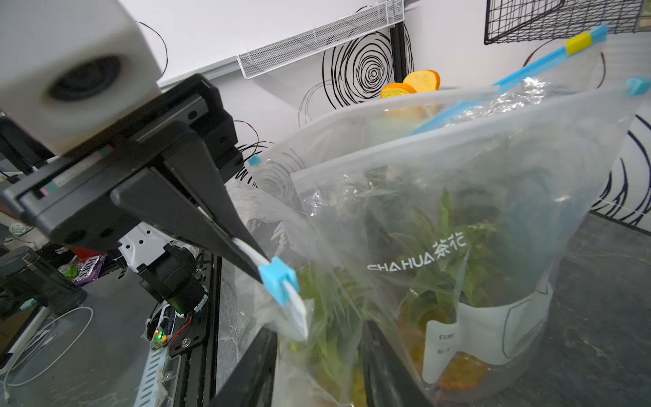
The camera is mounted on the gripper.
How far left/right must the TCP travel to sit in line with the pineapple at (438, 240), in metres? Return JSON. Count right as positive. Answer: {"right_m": 0.08}
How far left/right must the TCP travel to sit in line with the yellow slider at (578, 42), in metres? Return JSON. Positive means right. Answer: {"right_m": 0.21}
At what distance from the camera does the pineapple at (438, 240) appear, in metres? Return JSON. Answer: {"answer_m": 0.16}
